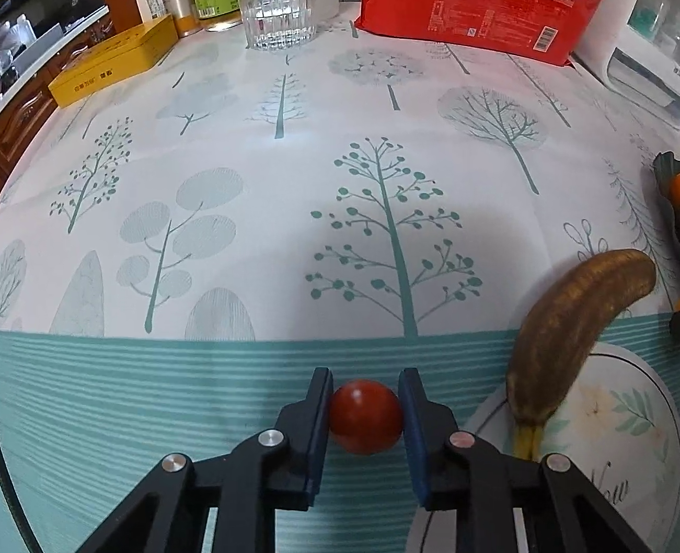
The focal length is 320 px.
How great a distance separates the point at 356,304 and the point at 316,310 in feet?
0.059

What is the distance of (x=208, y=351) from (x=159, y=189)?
11.6cm

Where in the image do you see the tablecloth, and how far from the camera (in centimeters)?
(278, 235), 16.0 centimeters

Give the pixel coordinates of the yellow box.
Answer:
(111, 65)

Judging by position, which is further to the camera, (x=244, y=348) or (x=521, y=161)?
(x=521, y=161)

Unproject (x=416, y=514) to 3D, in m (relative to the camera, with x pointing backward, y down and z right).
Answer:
(-0.101, 0.096, 0.030)

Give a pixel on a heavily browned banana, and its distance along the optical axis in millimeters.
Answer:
(574, 330), 103 millimeters

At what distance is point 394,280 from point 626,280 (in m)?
0.121

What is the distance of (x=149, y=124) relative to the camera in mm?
216

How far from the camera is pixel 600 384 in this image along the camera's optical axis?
12.0cm

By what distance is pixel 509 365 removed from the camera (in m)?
0.114

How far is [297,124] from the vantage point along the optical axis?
20.0 centimetres

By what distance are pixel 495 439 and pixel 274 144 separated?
0.204 m

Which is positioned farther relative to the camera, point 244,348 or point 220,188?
point 220,188

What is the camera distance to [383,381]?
127mm

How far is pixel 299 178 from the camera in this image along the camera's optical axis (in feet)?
0.580

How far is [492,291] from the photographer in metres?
0.144

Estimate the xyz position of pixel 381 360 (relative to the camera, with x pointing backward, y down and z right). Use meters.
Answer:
(-0.131, 0.035, 0.017)

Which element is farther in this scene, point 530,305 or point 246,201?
point 246,201

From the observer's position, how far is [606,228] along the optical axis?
0.536ft
